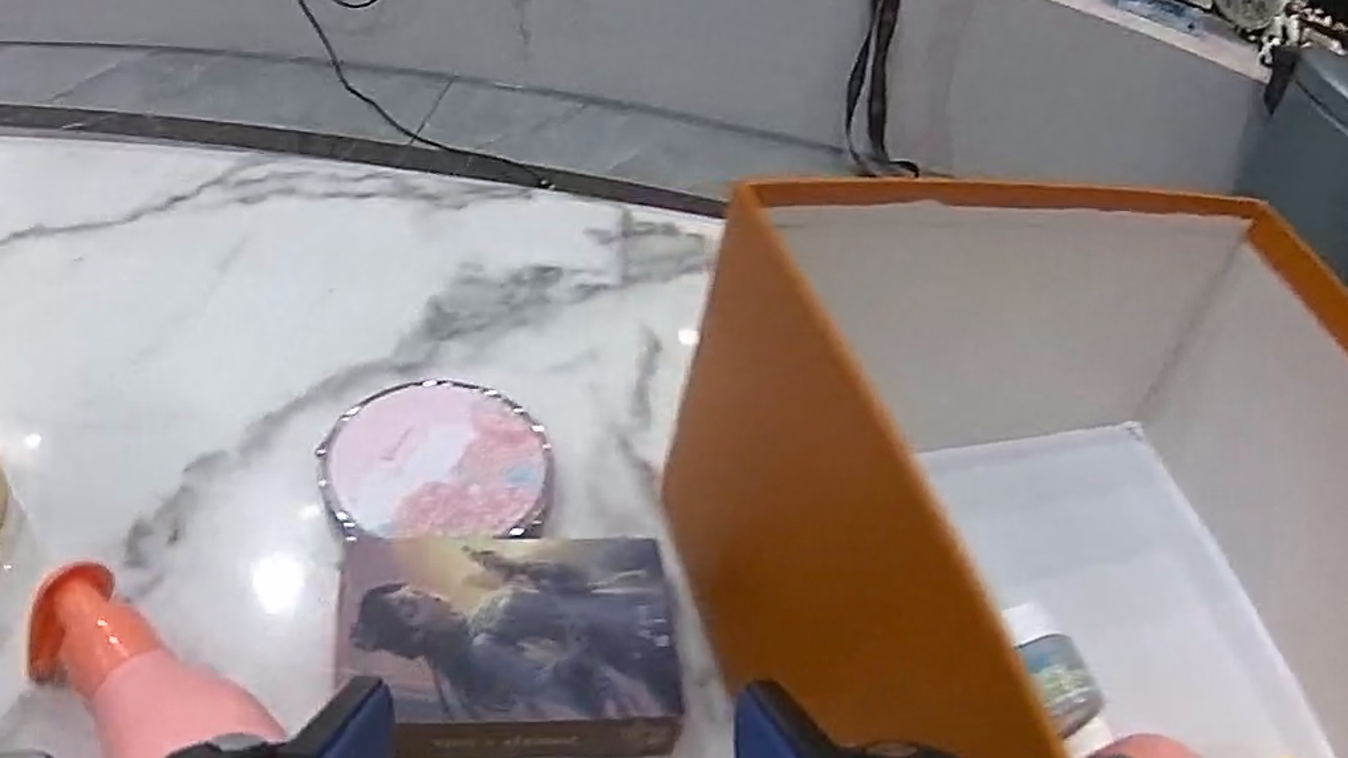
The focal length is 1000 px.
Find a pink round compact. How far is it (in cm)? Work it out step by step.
Location: (438, 461)
Edges: (320, 461), (549, 457)
Apparent size = √((549 - 320)² + (461 - 457)²) = 229 px
Real size ≈ 7.0 cm
Distance = focal length · real size / apparent size = 1000 · 7.0 / 229 = 30.6 cm
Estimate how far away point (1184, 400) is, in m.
0.333
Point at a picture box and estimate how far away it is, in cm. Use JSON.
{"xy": [510, 648], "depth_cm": 24.9}
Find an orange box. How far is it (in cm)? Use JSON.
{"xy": [848, 501], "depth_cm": 19.4}
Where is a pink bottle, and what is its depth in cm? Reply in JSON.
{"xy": [143, 680], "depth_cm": 21.5}
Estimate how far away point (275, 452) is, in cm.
31.7
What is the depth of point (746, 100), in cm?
125.4
